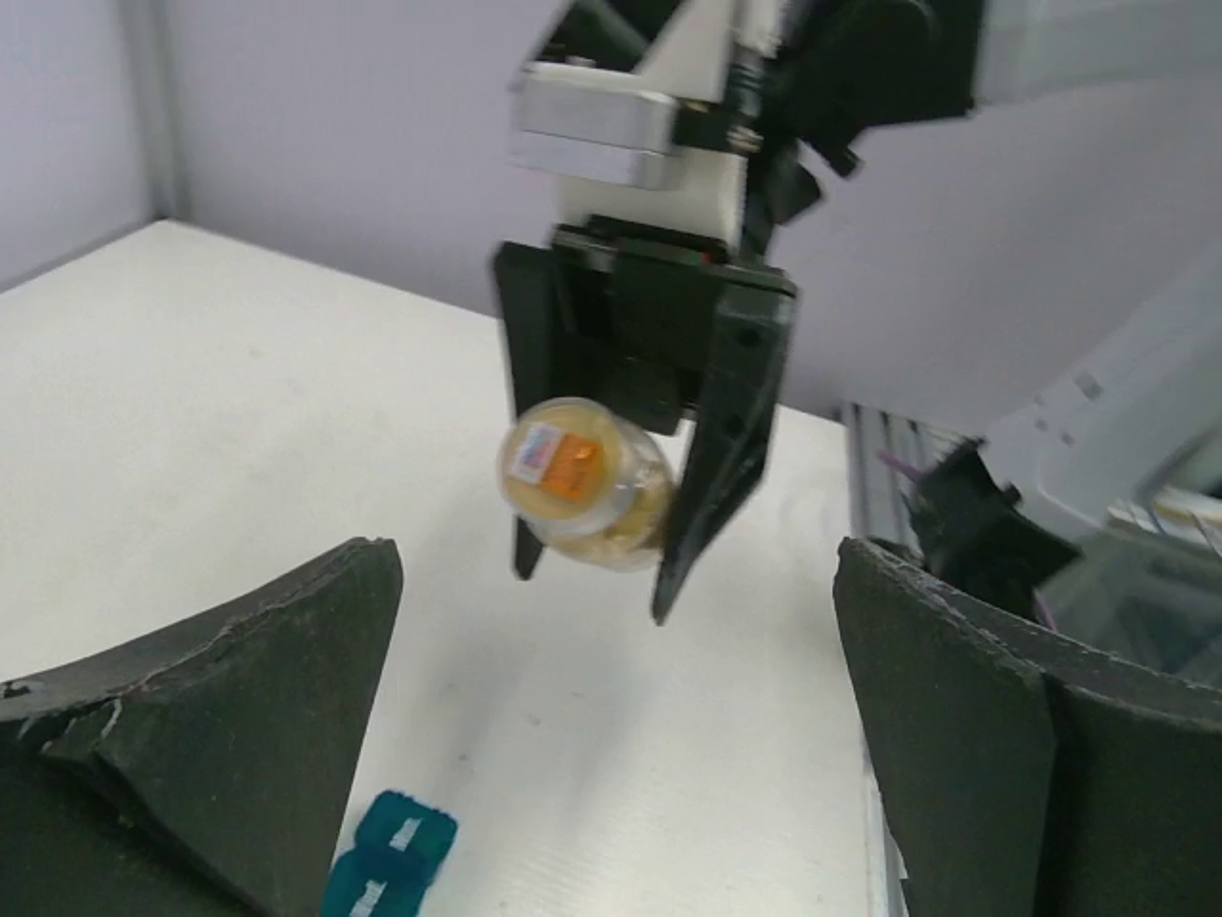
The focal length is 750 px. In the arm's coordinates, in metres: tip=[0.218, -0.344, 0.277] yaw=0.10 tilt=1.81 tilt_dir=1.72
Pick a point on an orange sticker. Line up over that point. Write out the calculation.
Orange sticker: pixel (575, 469)
Where the gripper would land: below the picture
Gap right in the picture ≈ -0.007 m
Gap up in the picture ≈ 0.063 m
Picture right, in the arm's axes = (cos(yaw), sin(yaw)) = (cos(0.10), sin(0.10)) = (0.995, 0.100)
Picture up, in the arm's axes = (-sin(yaw), cos(yaw)) = (-0.100, 0.995)
Move = gap right × picture right + gap up × picture up = -0.007 × (0.995, 0.100) + 0.063 × (-0.100, 0.995) = (-0.013, 0.062) m
New position = tip + move = (0.218, -0.344) + (-0.013, 0.062) = (0.205, -0.282) m
Distance to move = √((-0.013)² + 0.062²) = 0.063 m
Lined up before the move (within 0.02 m)? 0.063 ≥ 0.02, so no
